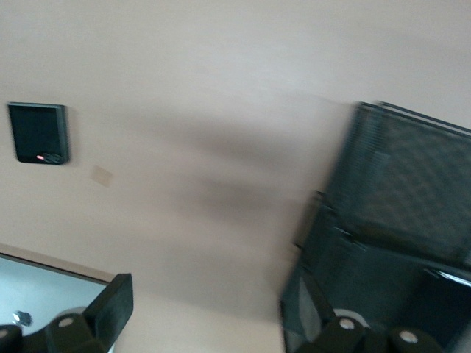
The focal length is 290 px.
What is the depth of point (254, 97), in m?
0.381
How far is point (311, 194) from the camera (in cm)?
41.2
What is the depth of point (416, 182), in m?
0.398
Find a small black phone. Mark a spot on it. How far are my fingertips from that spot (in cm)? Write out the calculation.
Where the fingertips would meet: pixel (218, 281), depth ≈ 16.4 cm
Small black phone: pixel (38, 124), depth ≈ 39.2 cm
Ahead = object depth - fingertip depth = 39.2 - 16.4 = 22.8 cm
Right of the fingertips ≈ -26.6 cm
Down from the fingertips ≈ -13.4 cm
Total distance = sqrt(ahead^2 + right^2 + down^2) = sqrt(22.8^2 + (-26.6)^2 + (-13.4)^2) = 37.5 cm
